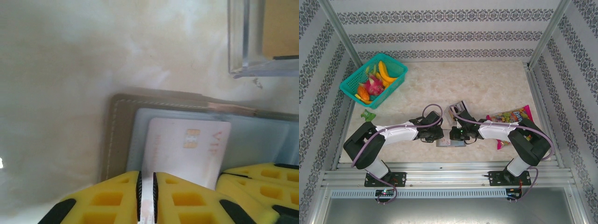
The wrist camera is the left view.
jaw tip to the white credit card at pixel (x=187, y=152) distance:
3 centimeters.
